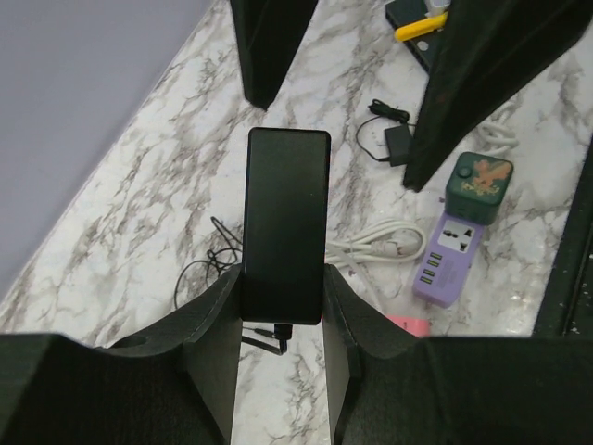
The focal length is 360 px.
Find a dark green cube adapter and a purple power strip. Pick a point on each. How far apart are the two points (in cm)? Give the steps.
Dark green cube adapter: pixel (480, 178), depth ~ 38.0 cm
Purple power strip: pixel (441, 275), depth ~ 41.2 cm
Gap in the image plane ~ 11.0 cm
Depth gap = 41.2 - 38.0 = 3.2 cm
Total distance = sqrt(gap in the image plane**2 + depth gap**2) = sqrt(11.0**2 + 3.2**2) = 11.5 cm
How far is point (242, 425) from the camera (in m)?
0.43
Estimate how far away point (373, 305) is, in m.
0.44
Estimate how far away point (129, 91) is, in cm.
67.1
